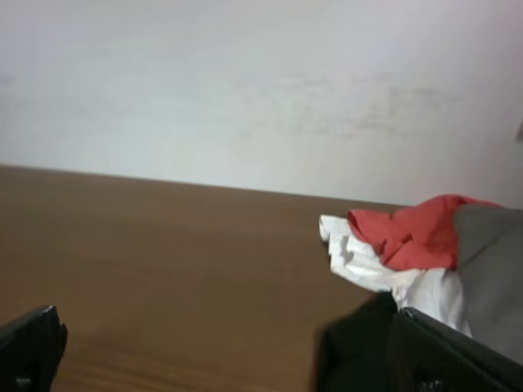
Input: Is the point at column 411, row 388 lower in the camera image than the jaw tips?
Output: yes
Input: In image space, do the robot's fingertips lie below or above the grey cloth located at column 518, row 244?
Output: below
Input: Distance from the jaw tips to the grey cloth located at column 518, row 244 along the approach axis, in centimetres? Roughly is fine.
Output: 26 centimetres
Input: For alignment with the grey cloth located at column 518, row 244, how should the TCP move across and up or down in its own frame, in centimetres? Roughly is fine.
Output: right 32 centimetres, down 14 centimetres
